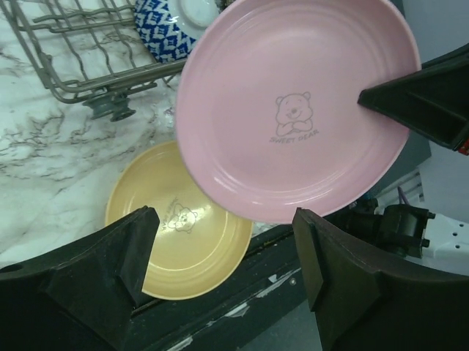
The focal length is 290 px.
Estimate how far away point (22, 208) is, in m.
0.290
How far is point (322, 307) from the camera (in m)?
0.107
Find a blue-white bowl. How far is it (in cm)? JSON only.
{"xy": [170, 25], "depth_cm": 32.7}
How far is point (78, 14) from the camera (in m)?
0.311
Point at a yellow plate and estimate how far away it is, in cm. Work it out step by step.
Pixel: (201, 243)
Edge pixels: (121, 176), (221, 282)
Size in pixels = √((221 − 121)² + (282 − 176)²) = 146 px
Actual size ≈ 18.9 cm
Distance = focal length × actual size / size in pixels = 290 × 18.9 / 146 = 37.5 cm
